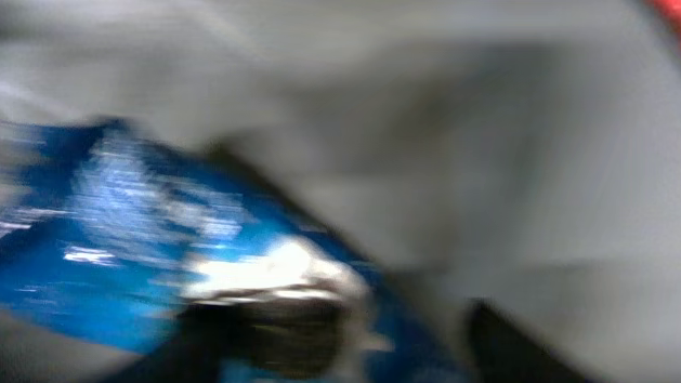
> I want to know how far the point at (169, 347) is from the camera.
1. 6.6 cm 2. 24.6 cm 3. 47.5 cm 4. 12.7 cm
1
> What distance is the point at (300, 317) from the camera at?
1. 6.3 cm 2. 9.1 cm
2
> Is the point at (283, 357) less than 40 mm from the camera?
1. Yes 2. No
2
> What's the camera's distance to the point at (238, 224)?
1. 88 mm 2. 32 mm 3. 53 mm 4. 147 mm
1
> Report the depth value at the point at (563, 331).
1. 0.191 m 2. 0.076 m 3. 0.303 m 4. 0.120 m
4
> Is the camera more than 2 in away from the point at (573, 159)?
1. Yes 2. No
1
